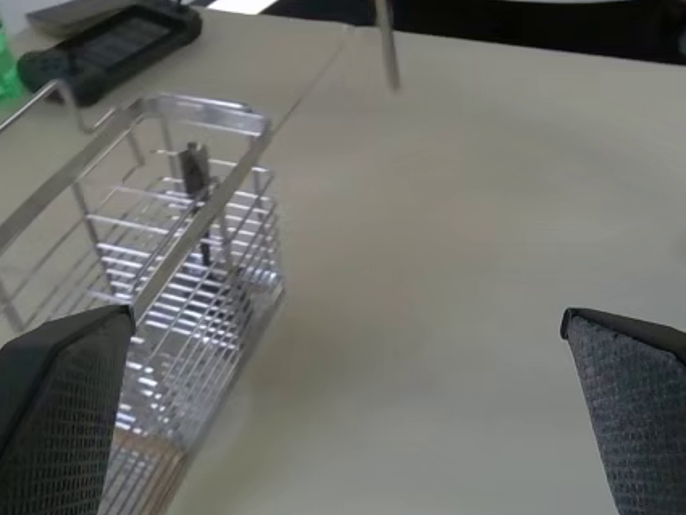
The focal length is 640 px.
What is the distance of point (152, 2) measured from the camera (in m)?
0.70

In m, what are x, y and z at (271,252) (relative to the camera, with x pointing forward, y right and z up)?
(0.374, -0.042, 0.003)

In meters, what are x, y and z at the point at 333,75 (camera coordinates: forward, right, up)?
(0.647, -0.011, 0.182)

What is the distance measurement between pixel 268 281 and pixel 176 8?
439 millimetres

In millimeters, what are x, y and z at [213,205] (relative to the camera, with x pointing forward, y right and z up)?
(277, -57, 22)

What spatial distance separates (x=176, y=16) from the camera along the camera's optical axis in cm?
68.7

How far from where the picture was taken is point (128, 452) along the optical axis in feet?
1.04

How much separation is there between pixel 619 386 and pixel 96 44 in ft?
2.22

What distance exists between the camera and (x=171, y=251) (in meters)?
0.25

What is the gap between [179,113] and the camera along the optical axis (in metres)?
0.34

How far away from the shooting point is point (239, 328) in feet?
1.22

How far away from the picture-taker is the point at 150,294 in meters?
0.24

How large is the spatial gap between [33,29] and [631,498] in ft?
2.67

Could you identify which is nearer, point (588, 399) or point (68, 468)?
point (68, 468)

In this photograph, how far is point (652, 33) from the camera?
32.08 inches

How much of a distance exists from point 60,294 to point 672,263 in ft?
1.33

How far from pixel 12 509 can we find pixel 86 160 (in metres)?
0.27

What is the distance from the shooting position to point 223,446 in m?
0.33
